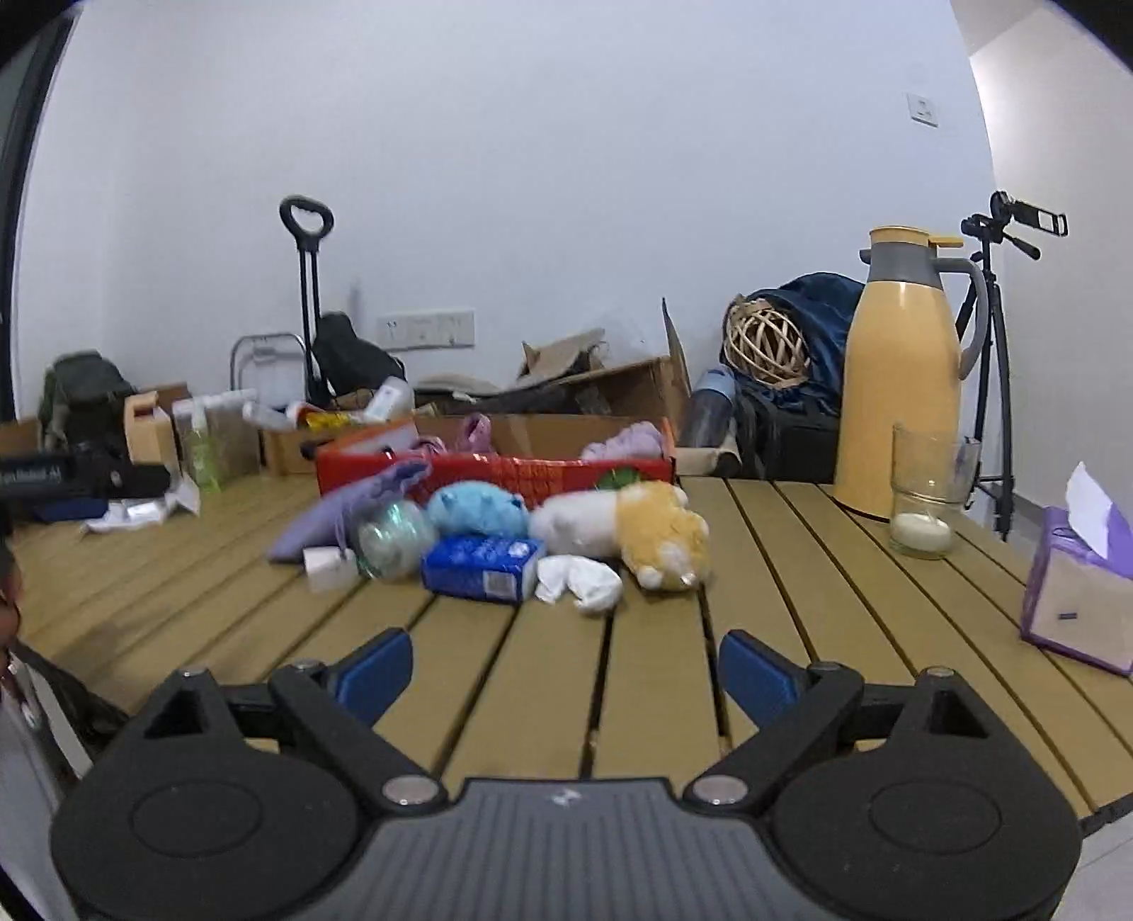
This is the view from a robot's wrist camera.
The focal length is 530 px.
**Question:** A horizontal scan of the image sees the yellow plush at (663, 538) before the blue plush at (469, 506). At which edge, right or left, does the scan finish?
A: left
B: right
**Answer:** A: left

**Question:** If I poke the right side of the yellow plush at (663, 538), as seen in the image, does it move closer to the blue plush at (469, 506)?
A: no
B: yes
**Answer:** B: yes

